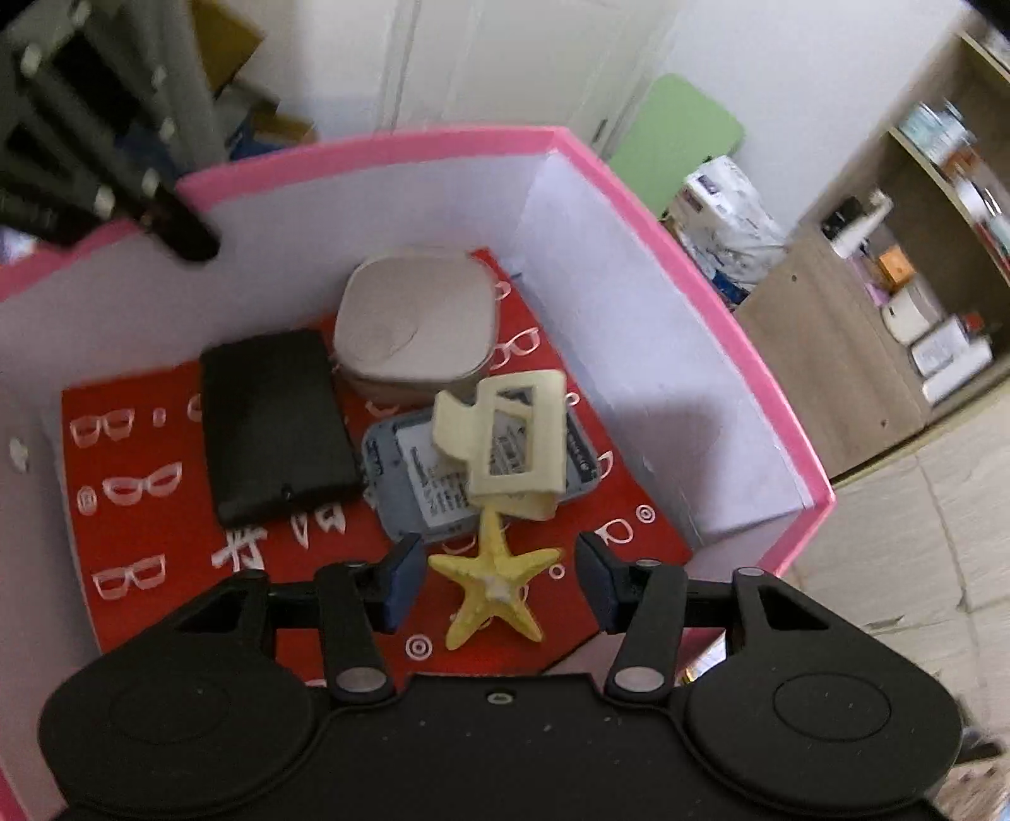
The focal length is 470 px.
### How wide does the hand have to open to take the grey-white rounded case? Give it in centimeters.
7.5 centimetres

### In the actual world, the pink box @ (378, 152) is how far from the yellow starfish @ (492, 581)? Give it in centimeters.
17.4 centimetres

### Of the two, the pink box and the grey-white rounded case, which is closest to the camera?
the pink box

